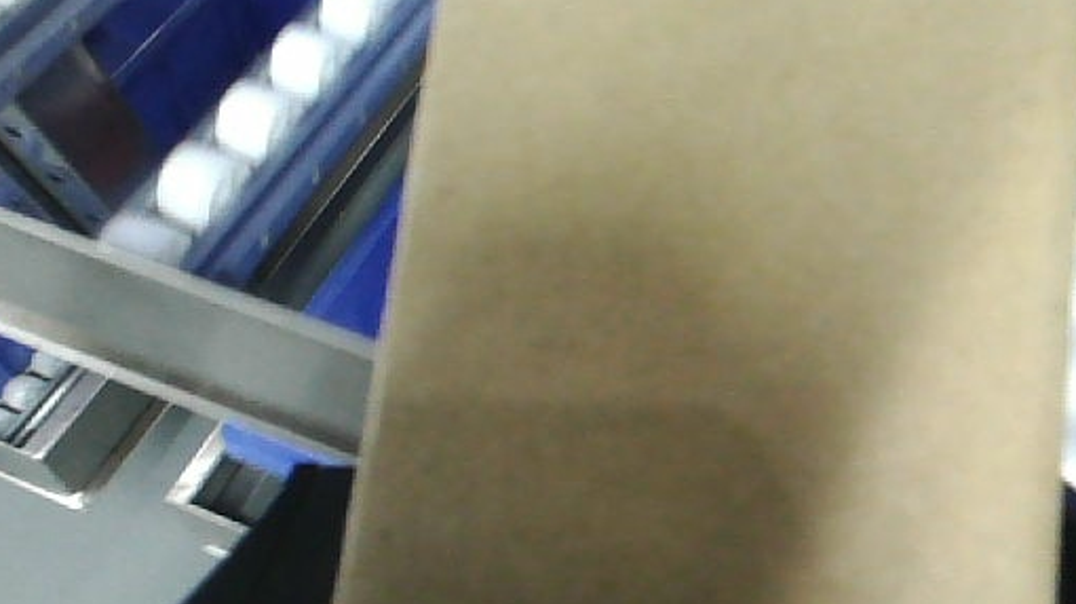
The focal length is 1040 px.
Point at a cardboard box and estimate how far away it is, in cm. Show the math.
Pixel: (756, 195)
Edge pixels: (397, 259), (1069, 301)
Apparent size = √((1069 - 397)² + (301 - 259)²) = 673 px
True size ≈ 5.1 cm
Distance from the camera = focal length · true size / apparent size = 1040 · 5.1 / 673 = 7.9 cm
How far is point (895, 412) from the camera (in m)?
0.08
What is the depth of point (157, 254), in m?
0.37
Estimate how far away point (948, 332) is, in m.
0.08
